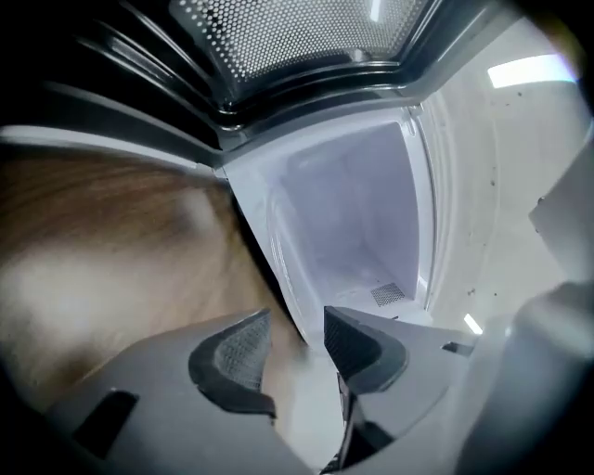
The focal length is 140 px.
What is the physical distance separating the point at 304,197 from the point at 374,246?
24.5cm

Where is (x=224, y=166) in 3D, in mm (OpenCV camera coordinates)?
(-75, -76, 126)

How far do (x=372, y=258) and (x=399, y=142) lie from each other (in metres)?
0.292

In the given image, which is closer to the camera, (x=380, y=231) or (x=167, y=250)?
(x=167, y=250)

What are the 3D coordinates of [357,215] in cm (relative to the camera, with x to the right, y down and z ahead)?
(18.3, -7.2, 39.9)

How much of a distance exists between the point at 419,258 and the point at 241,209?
25.5cm

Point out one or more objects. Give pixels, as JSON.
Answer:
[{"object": "microwave door", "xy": [298, 47]}]

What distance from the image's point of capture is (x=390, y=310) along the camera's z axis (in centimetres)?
21.3

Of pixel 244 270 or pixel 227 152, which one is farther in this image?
pixel 244 270

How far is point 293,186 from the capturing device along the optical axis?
391 mm

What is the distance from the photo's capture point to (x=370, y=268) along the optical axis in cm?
32.3

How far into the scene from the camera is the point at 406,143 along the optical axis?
0.118 m

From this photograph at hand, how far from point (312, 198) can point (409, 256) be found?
0.295 meters

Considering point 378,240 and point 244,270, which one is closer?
point 244,270

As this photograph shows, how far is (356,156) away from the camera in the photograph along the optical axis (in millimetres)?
263

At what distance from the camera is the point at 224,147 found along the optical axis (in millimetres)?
97

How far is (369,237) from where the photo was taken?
0.382 m

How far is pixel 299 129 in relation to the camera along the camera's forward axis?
4.38 inches
